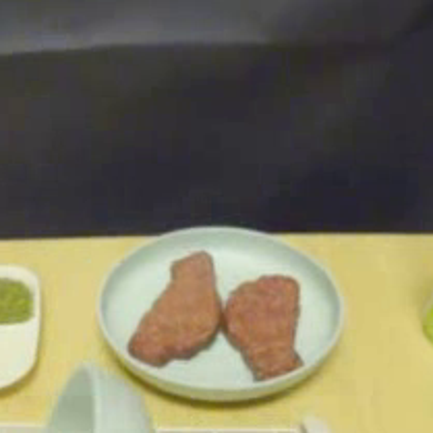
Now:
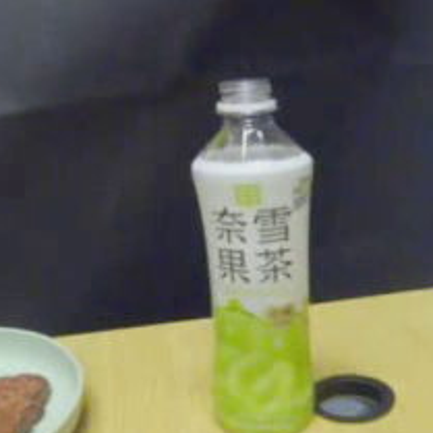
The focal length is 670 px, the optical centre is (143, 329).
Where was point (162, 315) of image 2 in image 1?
[358, 227]
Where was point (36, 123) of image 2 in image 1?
[275, 53]
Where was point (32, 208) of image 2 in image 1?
[257, 121]
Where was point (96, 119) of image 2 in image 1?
[325, 57]
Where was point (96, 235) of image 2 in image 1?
[301, 149]
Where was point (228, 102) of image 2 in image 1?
out of view
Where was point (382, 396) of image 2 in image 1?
out of view
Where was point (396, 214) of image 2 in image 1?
out of view
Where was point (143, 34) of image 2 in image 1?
out of view
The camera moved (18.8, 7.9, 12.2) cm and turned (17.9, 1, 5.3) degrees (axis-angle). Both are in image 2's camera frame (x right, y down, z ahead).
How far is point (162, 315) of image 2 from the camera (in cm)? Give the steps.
Same point in image 1: (358, 227)
Lens distortion: too large to triangulate
Depth by eye ≈ 61.7 cm
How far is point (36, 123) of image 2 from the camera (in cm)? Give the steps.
Same point in image 1: (275, 53)
Lens distortion: too large to triangulate
Depth by eye ≈ 53.8 cm
